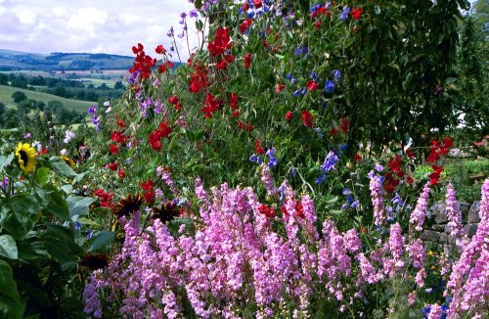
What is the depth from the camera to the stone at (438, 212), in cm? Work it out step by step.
Edges: (437, 202), (440, 223)
Real size across the line of sight ≈ 18.9 cm
Size in pixels = √((440 − 437)² + (223 − 202)²) = 21 px
Focal length ≈ 620 px
Depth = focal length × real size / size in pixels = 620 × 18.9 / 21 = 558.0 cm
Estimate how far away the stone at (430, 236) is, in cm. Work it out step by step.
Edges: (420, 235), (440, 236)
Real size across the line of sight ≈ 17.6 cm
Size in pixels = √((440 − 420)² + (236 − 235)²) = 20 px
Depth = focal length × real size / size in pixels = 620 × 17.6 / 20 = 545.6 cm
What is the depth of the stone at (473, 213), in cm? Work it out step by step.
Edges: (474, 201), (473, 223)
Real size across the line of sight ≈ 18.8 cm
Size in pixels = √((474 − 473)² + (223 − 201)²) = 22 px
Depth = focal length × real size / size in pixels = 620 × 18.8 / 22 = 529.8 cm
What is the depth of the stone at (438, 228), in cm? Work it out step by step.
Edges: (430, 228), (444, 231)
Real size across the line of sight ≈ 12.5 cm
Size in pixels = √((444 − 430)² + (231 − 228)²) = 14 px
Depth = focal length × real size / size in pixels = 620 × 12.5 / 14 = 553.6 cm
